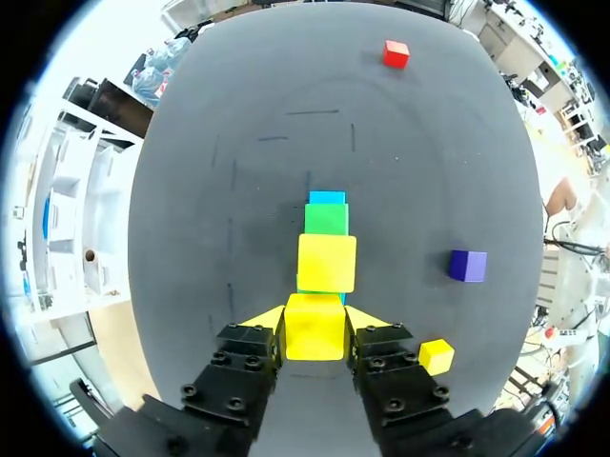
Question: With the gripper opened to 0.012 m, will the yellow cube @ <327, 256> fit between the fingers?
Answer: no

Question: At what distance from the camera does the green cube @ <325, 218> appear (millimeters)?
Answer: Looks like 133 mm.

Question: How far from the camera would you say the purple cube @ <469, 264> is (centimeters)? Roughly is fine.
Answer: Around 15 cm.

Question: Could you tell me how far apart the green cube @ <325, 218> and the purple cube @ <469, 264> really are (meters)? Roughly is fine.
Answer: Close to 0.15 m.

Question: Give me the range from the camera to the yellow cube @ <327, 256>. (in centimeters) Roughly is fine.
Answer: That's 10 cm.

